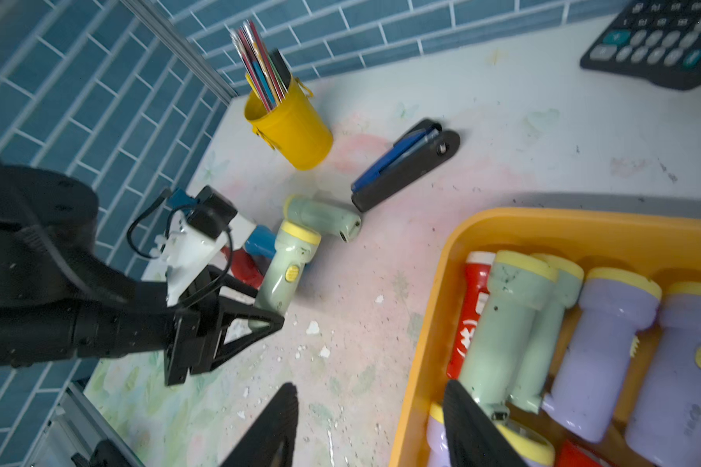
how much further does the gripper need to advance to be level with the pen cup @ (293, 130)

Roughly 14.9 in.

Determine the left-right offset of the pen cup @ (293, 130) from the fingertips.

Close to 4.4 in left.

Please estimate how far the yellow tray @ (669, 248) lies ahead of the gripper tips along its pointing axis.

Something like 4.4 in.

Operator question: is the yellow tray @ (669, 248) to the gripper's left in this view? Reply YES or NO.

NO

